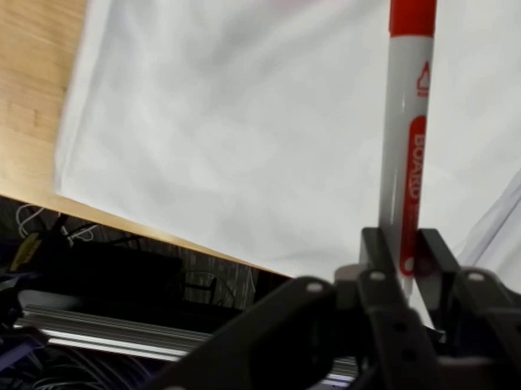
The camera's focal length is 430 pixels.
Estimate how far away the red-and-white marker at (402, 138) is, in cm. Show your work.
Physical span ≈ 1.4 cm
Endpoints: (383, 137), (424, 140)
Span in the image = sqrt((424 - 383)^2 + (140 - 137)^2) = 41 px
Distance from the camera = focal length * physical span / span in the image = 430 * 1.4 / 41 = 14.7 cm
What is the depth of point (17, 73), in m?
0.264
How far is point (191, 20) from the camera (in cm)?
23.2
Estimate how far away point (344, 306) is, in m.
0.120
